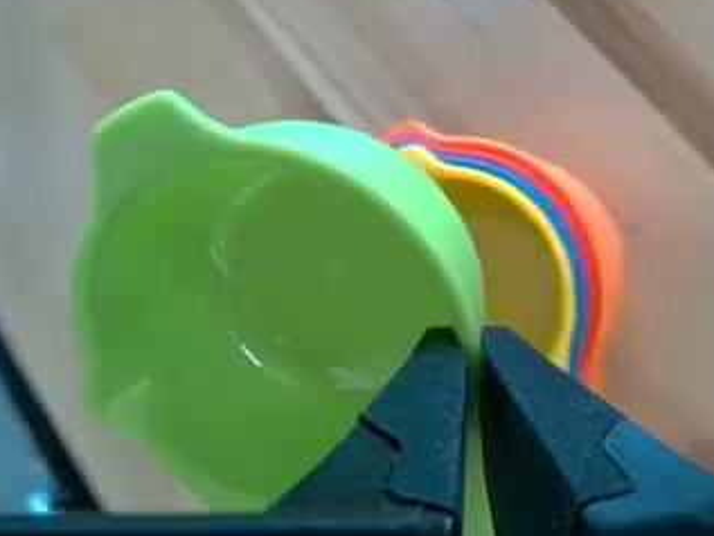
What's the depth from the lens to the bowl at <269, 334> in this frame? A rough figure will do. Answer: roughly 140 mm
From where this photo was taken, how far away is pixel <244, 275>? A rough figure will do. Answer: roughly 136 mm
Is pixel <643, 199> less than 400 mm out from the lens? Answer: yes
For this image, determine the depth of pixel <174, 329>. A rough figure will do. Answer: roughly 133 mm
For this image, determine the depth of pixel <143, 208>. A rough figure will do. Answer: roughly 116 mm
